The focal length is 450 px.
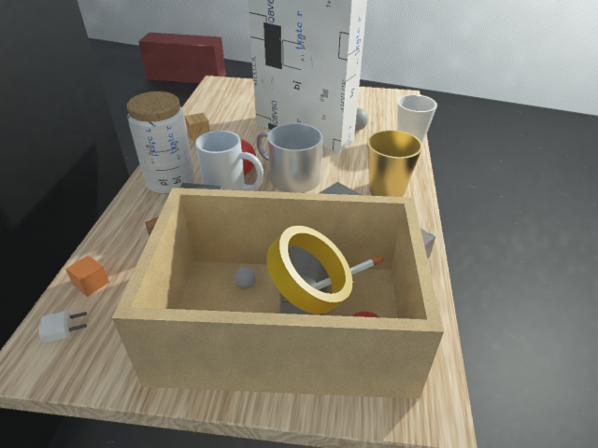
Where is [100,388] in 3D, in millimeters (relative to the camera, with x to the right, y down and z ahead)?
(-213, 177, 486)

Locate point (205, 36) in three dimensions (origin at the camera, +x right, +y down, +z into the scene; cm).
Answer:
(-55.6, -111.2, 266.6)

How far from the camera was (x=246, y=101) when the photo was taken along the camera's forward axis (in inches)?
40.01

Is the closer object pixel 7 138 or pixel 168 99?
pixel 168 99

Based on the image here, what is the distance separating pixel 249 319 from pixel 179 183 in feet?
1.296

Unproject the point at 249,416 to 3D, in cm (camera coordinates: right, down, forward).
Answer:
(-5.1, 19.9, 46.2)

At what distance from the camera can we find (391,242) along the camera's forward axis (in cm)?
58.1

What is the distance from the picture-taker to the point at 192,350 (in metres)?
0.437

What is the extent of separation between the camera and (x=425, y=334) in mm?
400

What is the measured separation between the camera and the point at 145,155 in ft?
2.291

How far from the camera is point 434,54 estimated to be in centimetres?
255.9

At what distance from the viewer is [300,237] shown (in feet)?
1.601

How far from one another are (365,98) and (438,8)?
5.707 ft

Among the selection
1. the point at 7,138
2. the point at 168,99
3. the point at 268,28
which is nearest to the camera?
the point at 168,99

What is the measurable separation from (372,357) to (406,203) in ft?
0.650

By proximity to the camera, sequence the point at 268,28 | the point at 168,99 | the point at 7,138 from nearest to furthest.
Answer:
the point at 168,99, the point at 268,28, the point at 7,138

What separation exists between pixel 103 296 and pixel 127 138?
181.4 cm

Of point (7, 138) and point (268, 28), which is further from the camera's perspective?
point (7, 138)

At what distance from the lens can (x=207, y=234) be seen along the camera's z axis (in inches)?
23.29

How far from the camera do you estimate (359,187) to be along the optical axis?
767 millimetres

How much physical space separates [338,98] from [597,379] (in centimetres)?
111.1

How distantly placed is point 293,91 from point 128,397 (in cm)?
58.2
